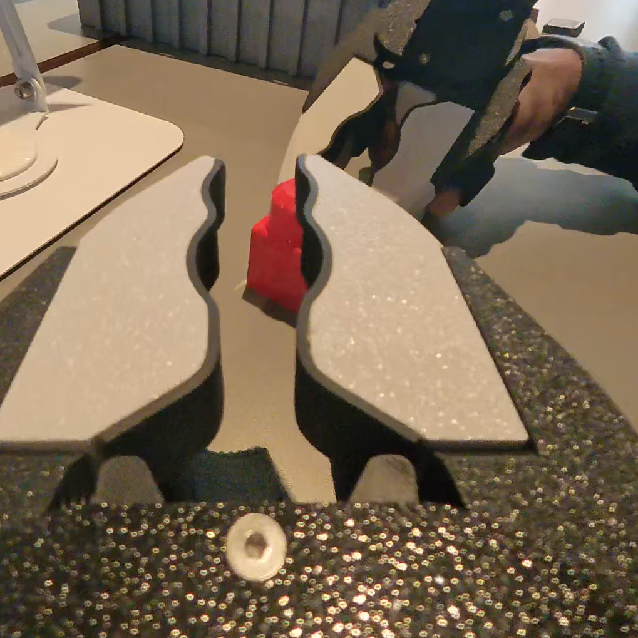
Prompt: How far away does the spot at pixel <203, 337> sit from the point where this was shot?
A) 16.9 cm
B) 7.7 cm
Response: B

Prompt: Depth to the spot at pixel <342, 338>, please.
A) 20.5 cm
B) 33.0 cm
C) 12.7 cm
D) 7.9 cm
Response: D

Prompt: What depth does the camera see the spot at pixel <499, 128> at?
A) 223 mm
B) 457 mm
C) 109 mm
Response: A

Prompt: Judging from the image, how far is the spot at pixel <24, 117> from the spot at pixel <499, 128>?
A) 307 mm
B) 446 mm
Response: A

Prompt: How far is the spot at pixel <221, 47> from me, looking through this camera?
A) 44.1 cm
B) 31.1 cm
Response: A

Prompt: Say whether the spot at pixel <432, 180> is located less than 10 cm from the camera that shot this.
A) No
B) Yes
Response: A

